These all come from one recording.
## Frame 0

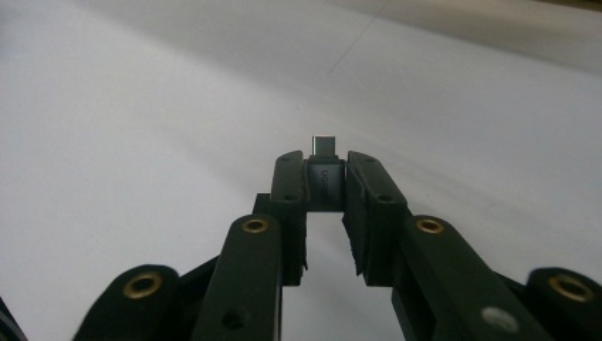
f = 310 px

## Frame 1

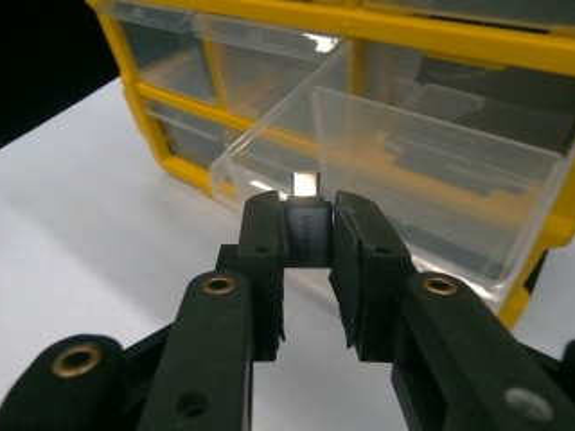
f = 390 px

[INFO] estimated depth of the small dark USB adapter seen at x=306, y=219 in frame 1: 4.0 in
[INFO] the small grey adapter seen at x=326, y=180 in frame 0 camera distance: 3.9 in
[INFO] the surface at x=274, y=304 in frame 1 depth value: 3.1 in
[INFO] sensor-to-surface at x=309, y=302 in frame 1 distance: 13.2 in
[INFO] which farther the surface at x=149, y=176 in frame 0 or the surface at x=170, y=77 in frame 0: the surface at x=170, y=77 in frame 0
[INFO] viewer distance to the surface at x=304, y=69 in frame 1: 9.8 in
